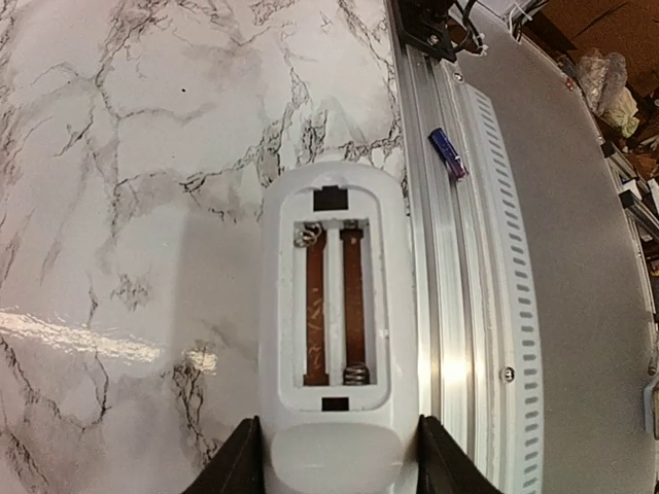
I'm trying to figure out how much farther back the surface at (312,110) is than the remote control at (335,309). Any idea? (Unit: mm)
114 mm.
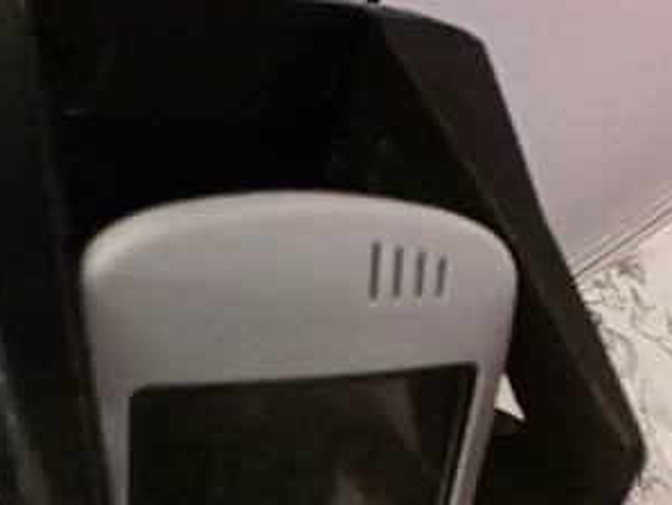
I'm trying to figure out how much farther back the surface at (168,48) is than the surface at (578,321). Any idea? (Unit: mm)
28 mm.
